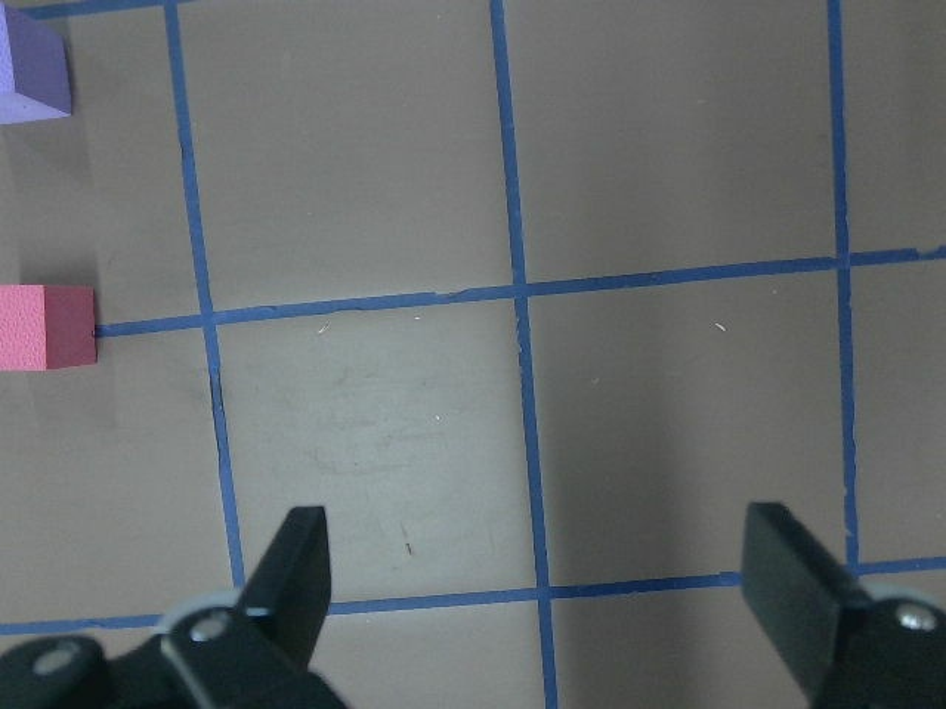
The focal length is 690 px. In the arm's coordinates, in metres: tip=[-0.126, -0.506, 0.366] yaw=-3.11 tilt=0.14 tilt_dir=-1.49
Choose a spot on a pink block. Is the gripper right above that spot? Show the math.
Pink block: at (48, 321)
Spot straight below the gripper: (515, 369)
Error right in the image ≈ -0.323 m
Error up in the image ≈ 0.041 m
Image right, in the arm's axes = (cos(yaw), sin(yaw)) = (cos(-3.11), sin(-3.11)) = (-1.000, -0.032)
Image up, in the arm's axes = (-sin(yaw), cos(yaw)) = (0.032, -1.000)
Move = error right × image right + error up × image up = -0.323 × (-1.000, -0.032) + 0.041 × (0.032, -1.000) = (0.324, -0.031) m
Target = tip + move = (-0.126, -0.506) + (0.324, -0.031) = (0.198, -0.537) m
Distance to move = √(0.324² + (-0.031)²) = 0.325 m
Lined up (within 0.02 m)? 0.325 ≥ 0.02, so no
